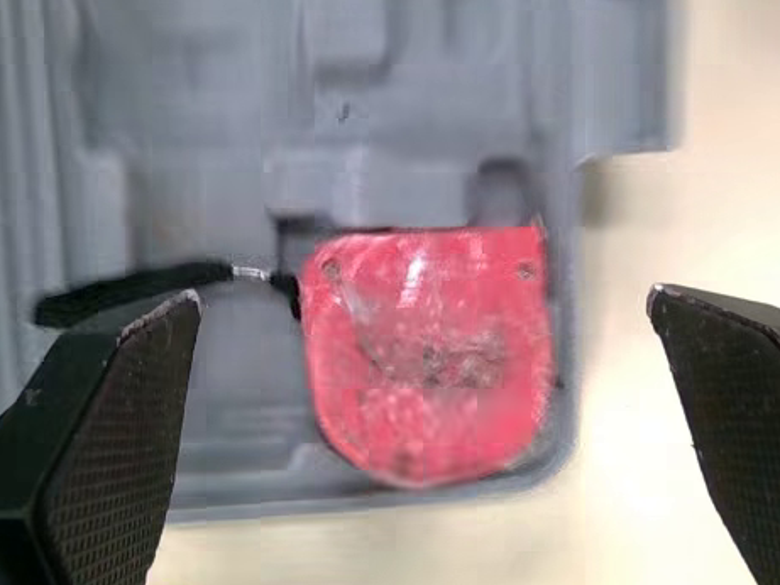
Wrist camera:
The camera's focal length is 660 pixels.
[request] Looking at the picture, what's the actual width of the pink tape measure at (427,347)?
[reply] I'd put it at 5.7cm.
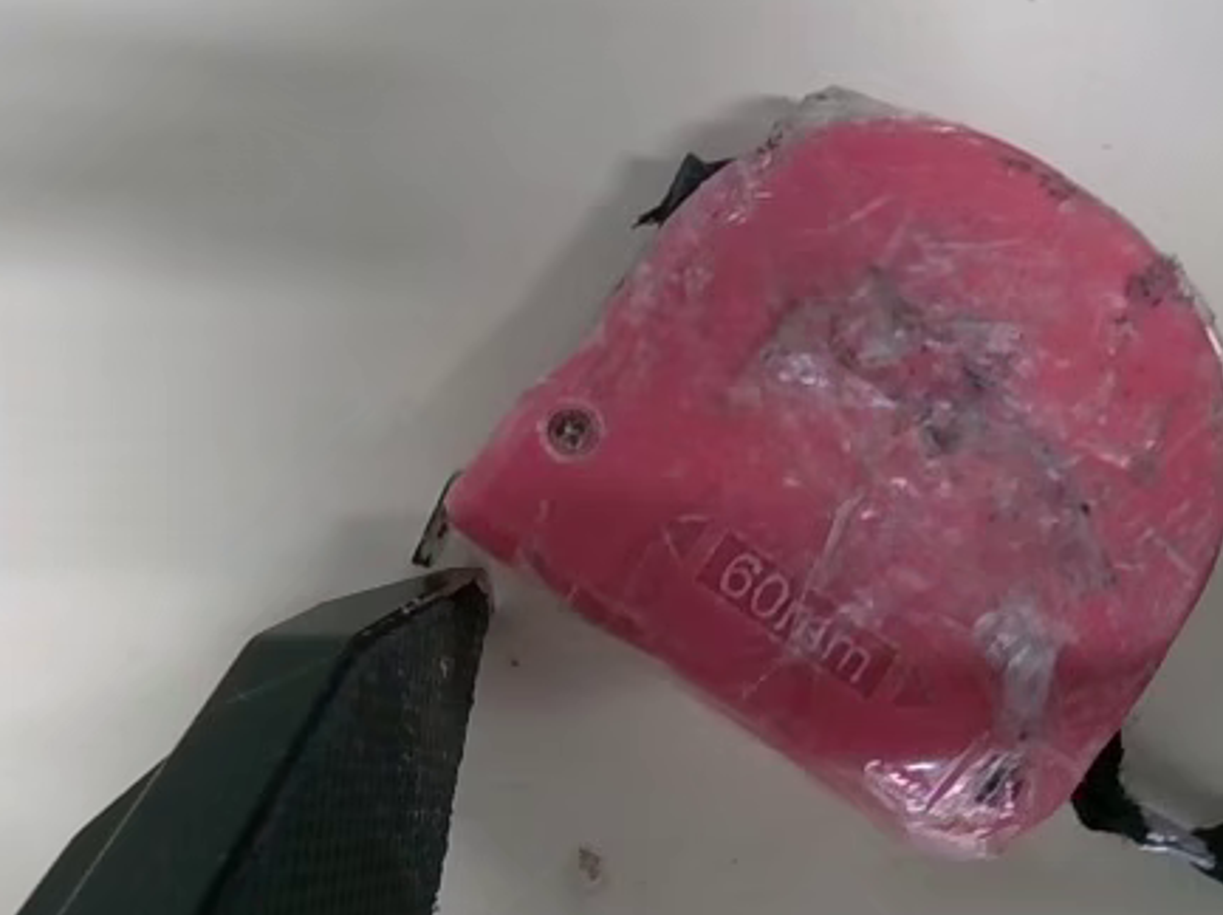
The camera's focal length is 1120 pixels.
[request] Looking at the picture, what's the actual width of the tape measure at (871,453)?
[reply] I'd put it at 5.3cm.
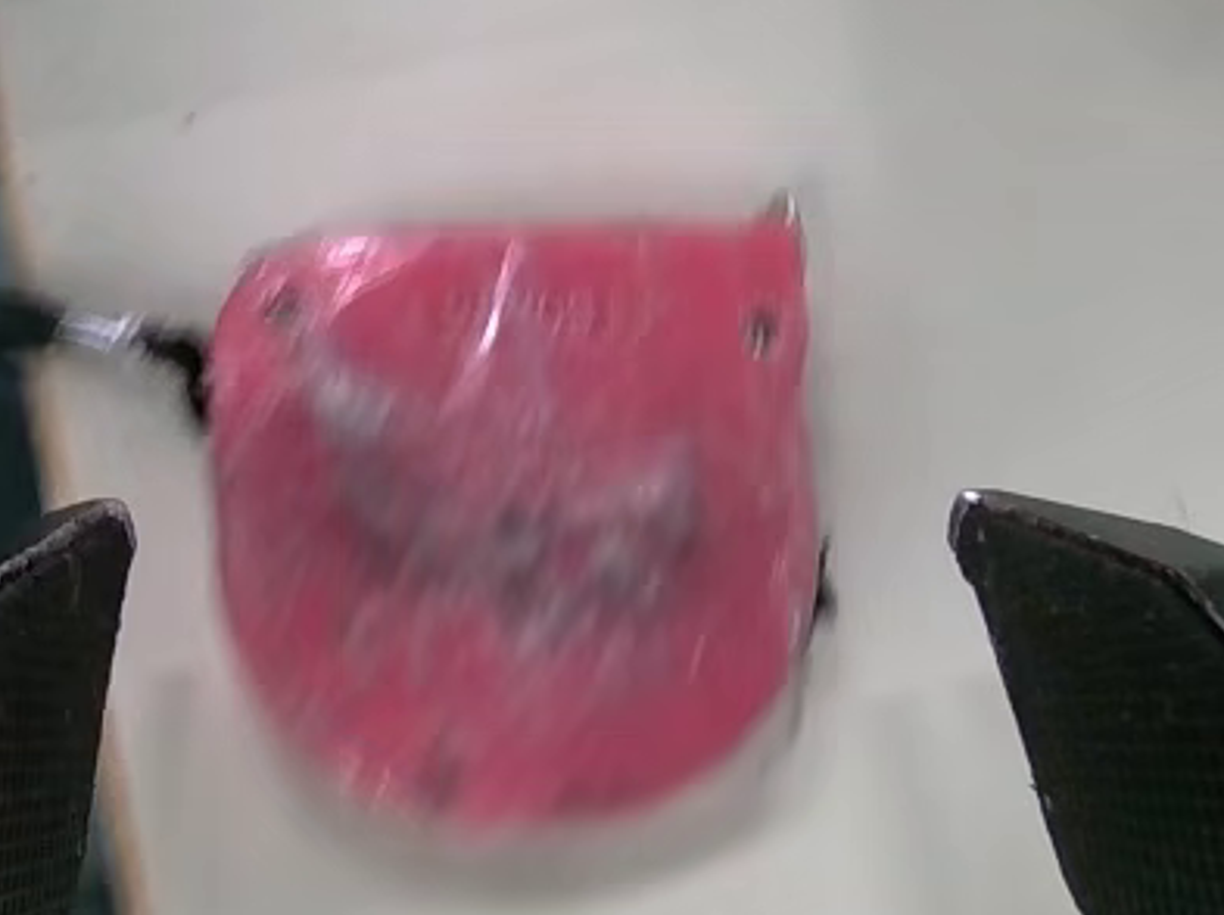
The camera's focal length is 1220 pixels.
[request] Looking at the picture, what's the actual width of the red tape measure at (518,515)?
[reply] I'd put it at 5.7cm.
